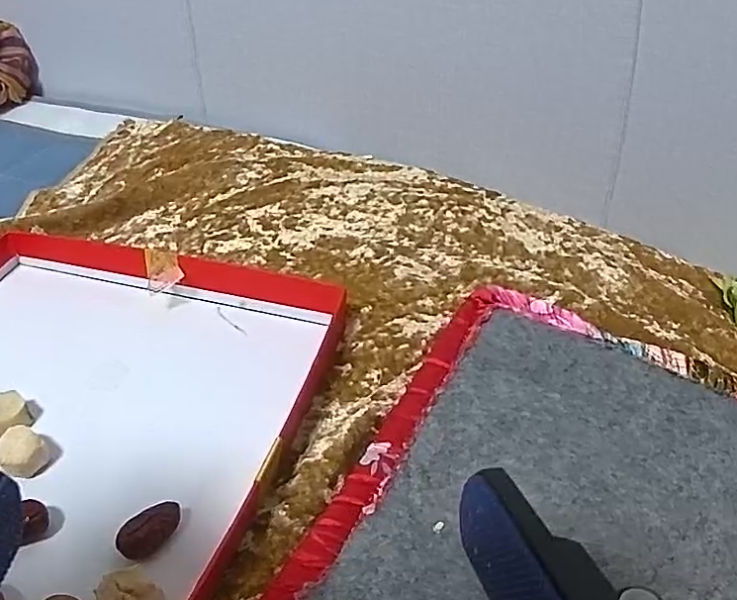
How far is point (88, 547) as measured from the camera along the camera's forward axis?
22.8cm

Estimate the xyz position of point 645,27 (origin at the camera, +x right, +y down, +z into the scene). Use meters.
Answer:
(0.191, -0.175, 0.345)

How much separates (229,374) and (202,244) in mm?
123

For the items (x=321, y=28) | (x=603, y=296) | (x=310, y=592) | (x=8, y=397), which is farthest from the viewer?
(x=321, y=28)

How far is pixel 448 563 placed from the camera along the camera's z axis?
0.24 metres

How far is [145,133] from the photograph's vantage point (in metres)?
0.53

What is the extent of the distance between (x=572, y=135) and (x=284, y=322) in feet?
0.81

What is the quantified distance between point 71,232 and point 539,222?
1.145 ft

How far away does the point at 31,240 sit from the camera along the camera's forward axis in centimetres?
38.6

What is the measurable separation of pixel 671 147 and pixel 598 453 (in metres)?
0.23

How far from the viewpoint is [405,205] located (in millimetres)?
431

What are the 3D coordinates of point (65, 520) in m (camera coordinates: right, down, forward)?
(-0.133, 0.100, 0.237)

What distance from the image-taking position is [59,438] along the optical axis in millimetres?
274

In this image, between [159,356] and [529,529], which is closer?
[529,529]

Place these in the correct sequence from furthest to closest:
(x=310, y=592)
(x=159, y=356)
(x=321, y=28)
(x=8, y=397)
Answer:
(x=321, y=28) → (x=159, y=356) → (x=8, y=397) → (x=310, y=592)

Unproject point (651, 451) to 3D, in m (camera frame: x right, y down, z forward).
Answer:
(0.148, 0.074, 0.282)

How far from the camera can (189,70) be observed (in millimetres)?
537

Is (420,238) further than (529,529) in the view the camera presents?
Yes

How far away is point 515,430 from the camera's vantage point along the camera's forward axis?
0.942ft

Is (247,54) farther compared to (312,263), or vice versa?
(247,54)

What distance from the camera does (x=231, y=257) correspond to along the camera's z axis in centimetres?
39.5

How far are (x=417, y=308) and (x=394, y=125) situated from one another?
7.26 inches

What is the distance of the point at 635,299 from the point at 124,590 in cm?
33.5
